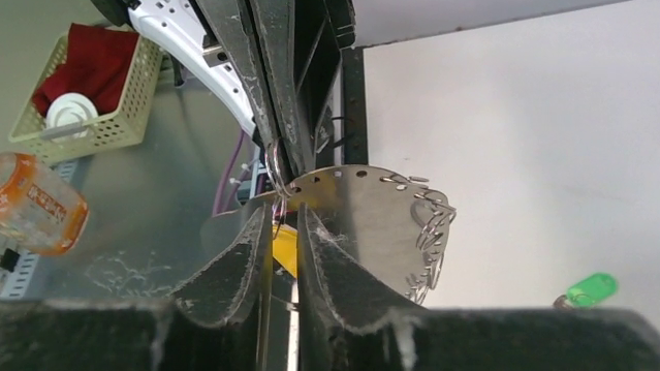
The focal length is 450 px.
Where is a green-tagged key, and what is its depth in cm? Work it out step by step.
Pixel: (590, 290)
Opposite edges: (570, 302), (614, 278)
Span in the image = sqrt((614 - 570)^2 + (302 - 278)^2) = 50 px
Physical span ≈ 5.0 cm
Depth = focal length * physical span / span in the image = 450 * 5.0 / 50 = 45.0 cm
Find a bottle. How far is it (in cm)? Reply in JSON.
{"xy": [22, 199], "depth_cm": 56.9}
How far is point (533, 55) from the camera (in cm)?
62.3
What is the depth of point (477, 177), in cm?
54.1
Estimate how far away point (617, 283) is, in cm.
43.1
